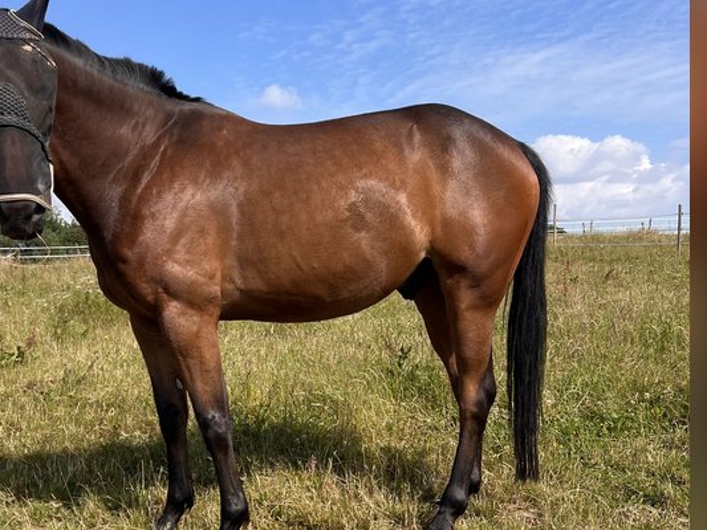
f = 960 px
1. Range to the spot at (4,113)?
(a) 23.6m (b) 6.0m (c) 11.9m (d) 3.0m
(d)
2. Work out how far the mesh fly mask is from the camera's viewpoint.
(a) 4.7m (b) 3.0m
(b)
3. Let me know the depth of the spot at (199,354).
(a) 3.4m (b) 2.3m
(a)
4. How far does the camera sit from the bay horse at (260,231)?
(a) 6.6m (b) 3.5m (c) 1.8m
(b)
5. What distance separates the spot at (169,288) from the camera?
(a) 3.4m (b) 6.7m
(a)
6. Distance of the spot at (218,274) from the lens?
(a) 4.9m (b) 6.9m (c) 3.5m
(c)
